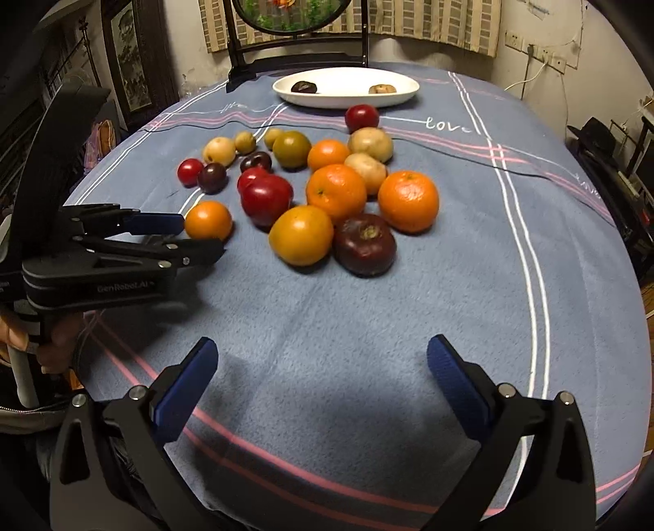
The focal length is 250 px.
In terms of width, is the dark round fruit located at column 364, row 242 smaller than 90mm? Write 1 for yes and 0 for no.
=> 1
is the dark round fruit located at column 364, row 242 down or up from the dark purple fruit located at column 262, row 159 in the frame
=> down
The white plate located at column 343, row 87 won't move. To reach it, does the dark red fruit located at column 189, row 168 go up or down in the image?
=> up
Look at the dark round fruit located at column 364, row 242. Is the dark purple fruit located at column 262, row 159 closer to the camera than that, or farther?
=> farther
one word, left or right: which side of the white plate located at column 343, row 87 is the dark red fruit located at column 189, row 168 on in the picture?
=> left
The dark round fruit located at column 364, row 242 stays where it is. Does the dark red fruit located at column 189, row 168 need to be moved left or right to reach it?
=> right
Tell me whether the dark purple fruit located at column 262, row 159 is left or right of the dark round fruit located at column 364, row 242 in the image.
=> left
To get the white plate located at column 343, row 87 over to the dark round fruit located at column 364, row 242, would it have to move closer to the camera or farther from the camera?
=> closer
